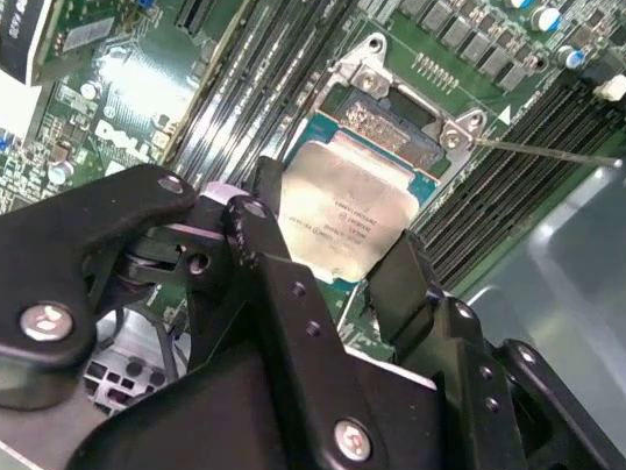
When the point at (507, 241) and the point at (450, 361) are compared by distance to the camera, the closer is the point at (450, 361).
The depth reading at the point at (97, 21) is 14.8 centimeters.
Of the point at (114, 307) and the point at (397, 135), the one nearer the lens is the point at (114, 307).
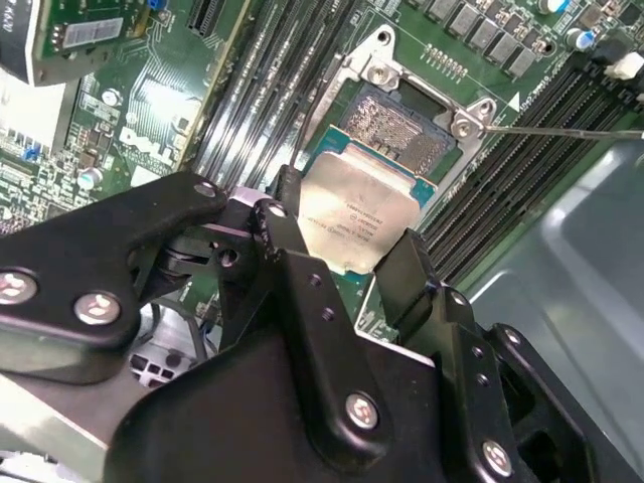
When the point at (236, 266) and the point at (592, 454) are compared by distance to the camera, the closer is the point at (592, 454).
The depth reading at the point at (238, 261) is 10.7 centimeters.
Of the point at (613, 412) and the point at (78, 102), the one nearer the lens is the point at (613, 412).
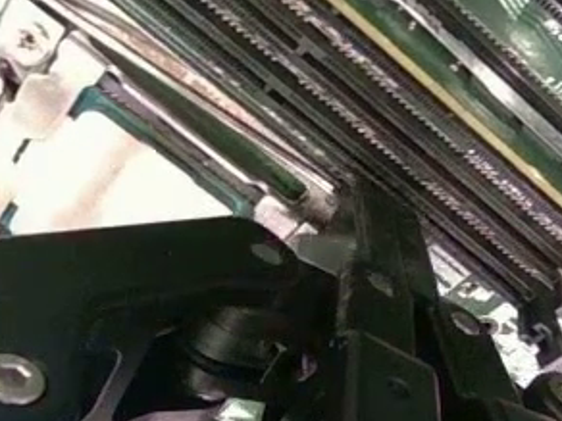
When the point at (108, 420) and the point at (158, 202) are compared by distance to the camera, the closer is the point at (108, 420).
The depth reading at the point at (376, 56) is 14.2 centimeters.
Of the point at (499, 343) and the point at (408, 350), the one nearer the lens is the point at (408, 350).
